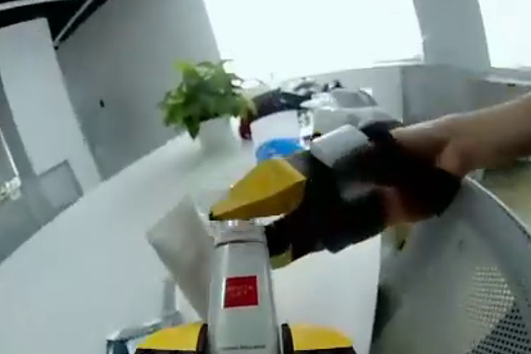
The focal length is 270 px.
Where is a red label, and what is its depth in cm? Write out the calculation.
Position in the image: (240, 291)
Opposite edges: (225, 291), (258, 291)
Size in pixels = 258 − 225 = 33 px
Actual size ≈ 1.4 cm
Distance from the camera = focal length × actual size ÷ size in pixels = 270 × 1.4 ÷ 33 = 11.5 cm
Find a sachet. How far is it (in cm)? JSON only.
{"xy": [125, 344], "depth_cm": 31.7}
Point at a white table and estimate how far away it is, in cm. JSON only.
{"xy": [54, 316], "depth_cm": 40.6}
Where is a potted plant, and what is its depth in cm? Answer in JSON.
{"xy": [205, 91], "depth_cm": 91.4}
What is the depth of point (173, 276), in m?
0.191
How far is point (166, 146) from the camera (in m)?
1.418
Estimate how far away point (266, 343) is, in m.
0.090
